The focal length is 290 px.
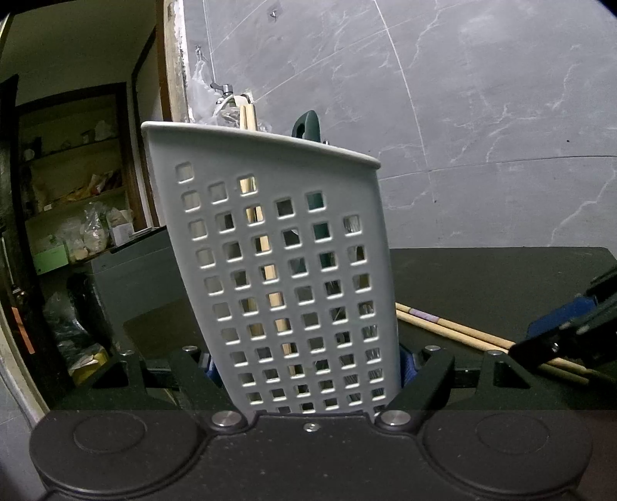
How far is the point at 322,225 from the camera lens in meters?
0.088

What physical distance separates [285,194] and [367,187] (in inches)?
0.98

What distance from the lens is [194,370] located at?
8.3cm

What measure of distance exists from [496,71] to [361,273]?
473 millimetres

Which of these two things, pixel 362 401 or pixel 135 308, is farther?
pixel 135 308

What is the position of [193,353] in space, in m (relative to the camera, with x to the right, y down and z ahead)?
(-0.045, 0.032, 0.098)

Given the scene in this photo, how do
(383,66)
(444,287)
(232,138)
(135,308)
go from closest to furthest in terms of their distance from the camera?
(232,138)
(444,287)
(383,66)
(135,308)

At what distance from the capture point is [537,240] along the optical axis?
36.5 cm

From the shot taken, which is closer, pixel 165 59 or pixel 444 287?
pixel 444 287

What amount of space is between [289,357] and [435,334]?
0.177 metres

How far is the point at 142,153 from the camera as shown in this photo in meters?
1.561

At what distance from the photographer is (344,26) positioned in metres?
0.448

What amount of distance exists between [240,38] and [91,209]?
1556 millimetres

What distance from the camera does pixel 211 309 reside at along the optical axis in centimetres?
9.0

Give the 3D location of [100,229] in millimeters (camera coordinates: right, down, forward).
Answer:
(-1427, -248, 1534)

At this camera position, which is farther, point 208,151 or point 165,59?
point 165,59

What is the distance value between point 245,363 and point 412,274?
338 millimetres

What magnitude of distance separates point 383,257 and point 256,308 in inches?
1.73

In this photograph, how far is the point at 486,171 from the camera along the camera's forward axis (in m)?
0.393

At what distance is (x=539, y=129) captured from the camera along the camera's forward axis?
0.305 m

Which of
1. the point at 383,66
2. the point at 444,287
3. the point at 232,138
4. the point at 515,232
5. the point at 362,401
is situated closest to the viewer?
the point at 232,138

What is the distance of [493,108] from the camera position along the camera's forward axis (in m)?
0.344

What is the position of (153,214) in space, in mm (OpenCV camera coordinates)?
(-1051, -340, 1659)
